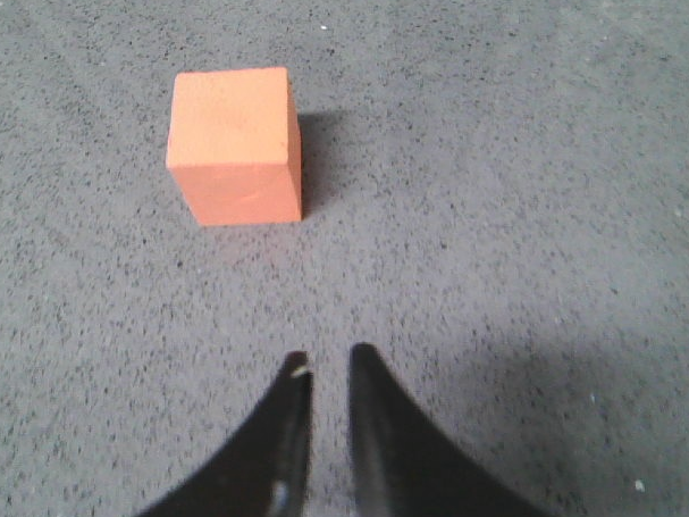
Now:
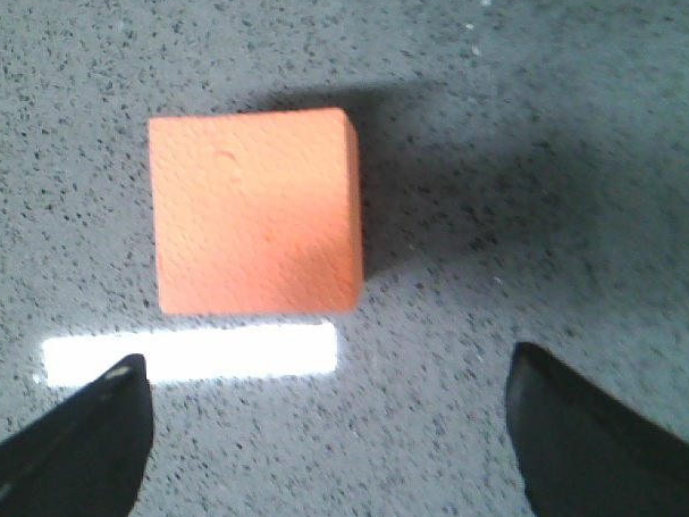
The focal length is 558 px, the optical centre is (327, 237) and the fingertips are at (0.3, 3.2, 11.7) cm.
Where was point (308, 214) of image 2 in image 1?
[262, 115]
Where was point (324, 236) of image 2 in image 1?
[270, 125]
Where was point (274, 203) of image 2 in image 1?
[242, 110]
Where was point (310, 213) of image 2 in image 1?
[263, 114]
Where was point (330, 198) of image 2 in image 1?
[276, 107]
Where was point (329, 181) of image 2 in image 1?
[276, 100]
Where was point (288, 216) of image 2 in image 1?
[250, 116]
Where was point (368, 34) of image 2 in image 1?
[309, 89]
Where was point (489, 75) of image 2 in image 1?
[382, 107]
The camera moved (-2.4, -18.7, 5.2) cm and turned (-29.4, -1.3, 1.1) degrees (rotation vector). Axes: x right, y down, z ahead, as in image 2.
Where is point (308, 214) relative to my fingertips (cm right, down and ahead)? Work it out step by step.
In image 1: (262, 115)
Lens distortion: small
Without the rotation = (262, 115) rotated by (29.4, 1.3, -1.1) degrees = (251, -258)
Parallax in y = -258 - 214 = -472 px
Pixels from centre = -258 - 237 = -495 px
Depth = (focal length * move down - pixels from centre * move ahead) / parallax = (558 * (-18.7) - (-495) * 5.2) / (-472) = (-10434.6 - (-2574)) / (-472) = -7860.6 / (-472) = 16.7 cm
Right of the camera = (x - centre x) * depth / focal length = (308 - 327) * 16.7 / 558 = -0.6 cm
Down from the camera = (y - centre y) * depth / focal length = (214 - 237) * 16.7 / 558 = -0.7 cm
Offset = (right, down, depth) - fingertips = (-0.6, -0.7, 16.7) - (0.3, 3.2, 11.7) = (-0.9, -3.9, 5.0) cm
Between the fingers? no
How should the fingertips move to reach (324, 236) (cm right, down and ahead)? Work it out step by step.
In image 1: (270, 125)
Lens distortion: small
Without the rotation = (270, 125) rotated by (29.4, 1.3, -1.1) degrees = (262, -241)
Parallax in y = -241 - 236 = -477 px
Pixels from centre = -241 - 237 = -478 px
Depth = (focal length * move down - pixels from centre * move ahead) / parallax = (558 * (-18.7) - (-478) * 5.2) / (-477) = (-10434.6 - (-2485.6)) / (-477) = -7949 / (-477) = 16.7 cm
Right of the camera = (x - centre x) * depth / focal length = (324 - 327) * 16.7 / 558 = -0.1 cm
Down from the camera = (y - centre y) * depth / focal length = (236 - 237) * 16.7 / 558 = 0.0 cm
Offset = (right, down, depth) - fingertips = (-0.1, 0.0, 16.7) - (0.3, 3.2, 11.7) = (-0.4, -3.2, 5.0) cm
Between the fingers? no
